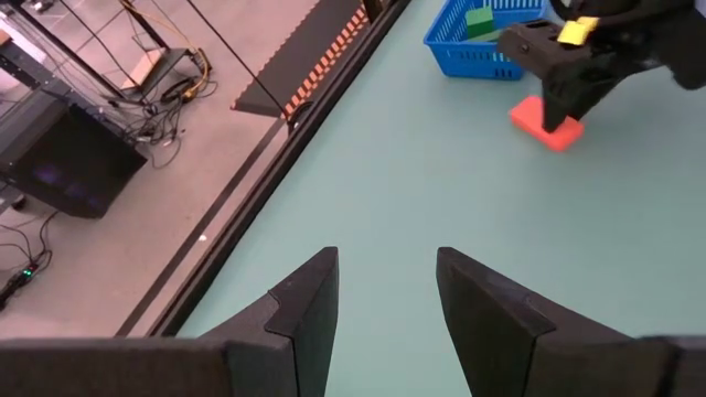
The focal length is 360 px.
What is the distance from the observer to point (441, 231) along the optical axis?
32.5cm

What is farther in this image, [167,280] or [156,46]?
[156,46]

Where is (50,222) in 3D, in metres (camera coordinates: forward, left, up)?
(2.130, 1.843, -0.123)

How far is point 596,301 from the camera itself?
9.96 inches

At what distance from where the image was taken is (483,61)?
1.236 feet

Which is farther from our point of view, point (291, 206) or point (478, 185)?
point (291, 206)

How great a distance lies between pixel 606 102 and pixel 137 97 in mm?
2634

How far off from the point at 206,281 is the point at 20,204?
9.251 ft

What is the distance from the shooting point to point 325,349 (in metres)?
0.09

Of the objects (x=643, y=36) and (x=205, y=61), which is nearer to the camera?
(x=643, y=36)

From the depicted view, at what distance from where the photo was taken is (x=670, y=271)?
0.810 ft

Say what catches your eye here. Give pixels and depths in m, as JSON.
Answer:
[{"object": "green block", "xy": [479, 22], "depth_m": 0.415}]

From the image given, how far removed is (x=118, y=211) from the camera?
6.373ft

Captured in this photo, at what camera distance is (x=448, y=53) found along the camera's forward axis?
387 mm

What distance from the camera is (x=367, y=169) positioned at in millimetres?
395

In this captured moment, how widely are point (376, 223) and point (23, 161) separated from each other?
6.727ft

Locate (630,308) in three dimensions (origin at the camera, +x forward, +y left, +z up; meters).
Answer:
(0.244, -0.190, -0.073)

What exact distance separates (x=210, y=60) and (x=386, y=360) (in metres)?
2.71
